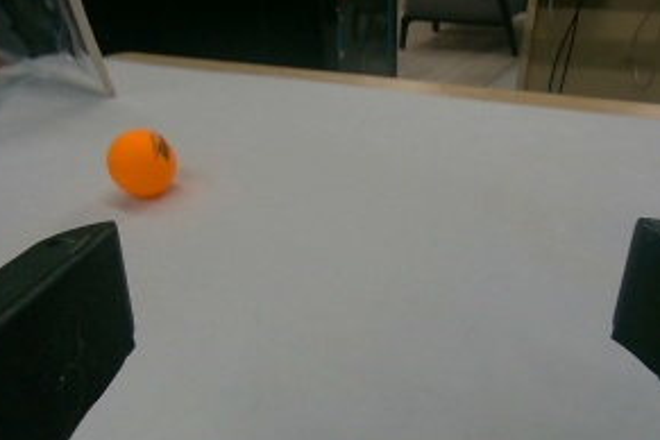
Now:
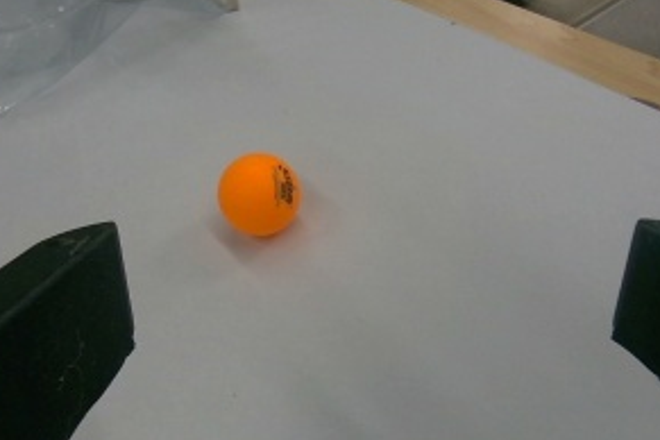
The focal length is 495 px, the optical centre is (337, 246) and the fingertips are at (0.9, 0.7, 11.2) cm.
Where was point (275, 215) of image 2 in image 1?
[156, 170]
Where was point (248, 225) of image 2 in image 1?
[134, 185]
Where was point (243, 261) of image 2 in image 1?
[135, 215]
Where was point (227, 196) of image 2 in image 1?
[114, 162]
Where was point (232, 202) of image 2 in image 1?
[118, 167]
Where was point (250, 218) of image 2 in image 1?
[136, 178]
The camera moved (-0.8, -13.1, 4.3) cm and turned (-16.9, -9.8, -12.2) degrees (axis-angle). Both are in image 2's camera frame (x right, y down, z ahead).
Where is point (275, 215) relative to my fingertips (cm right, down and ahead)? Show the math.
In image 1: (156, 170)
Lens distortion: small
Corrected for the turn = (156, 170) rotated by (16.9, 9.8, 12.2) degrees = (271, -14)
Disparity in y = -14 - 215 = -229 px
Pixels from centre = -14 - 246 = -260 px
Depth = (focal length * move down - pixels from centre * move ahead) / disparity = (495 * (-13.1) - (-260) * 4.3) / (-229) = (-6484.5 - (-1118)) / (-229) = -5366.5 / (-229) = 23.4 cm
Right of the camera = (x - centre x) * depth / focal length = (275 - 337) * 23.4 / 495 = -2.9 cm
Down from the camera = (y - centre y) * depth / focal length = (215 - 246) * 23.4 / 495 = -1.5 cm
From the fingertips = (right, down, depth) - fingertips = (-2.9, -1.5, 23.4) - (0.9, 0.7, 11.2) = (-3.8, -2.2, 12.2) cm
If I closed now, would that point be between the fingertips? no
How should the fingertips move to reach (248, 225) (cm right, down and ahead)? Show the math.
In image 1: (134, 185)
Lens distortion: small
Corrected for the turn = (134, 185) rotated by (16.9, 9.8, 12.2) degrees = (247, -1)
Disparity in y = -1 - 225 = -226 px
Pixels from centre = -1 - 246 = -247 px
Depth = (focal length * move down - pixels from centre * move ahead) / disparity = (495 * (-13.1) - (-247) * 4.3) / (-226) = (-6484.5 - (-1062.1)) / (-226) = -5422.4 / (-226) = 24.0 cm
Right of the camera = (x - centre x) * depth / focal length = (248 - 337) * 24.0 / 495 = -4.3 cm
Down from the camera = (y - centre y) * depth / focal length = (225 - 246) * 24.0 / 495 = -1.0 cm
From the fingertips = (right, down, depth) - fingertips = (-4.3, -1.0, 24.0) - (0.9, 0.7, 11.2) = (-5.2, -1.7, 12.8) cm
If I closed now, would that point be between the fingertips? no
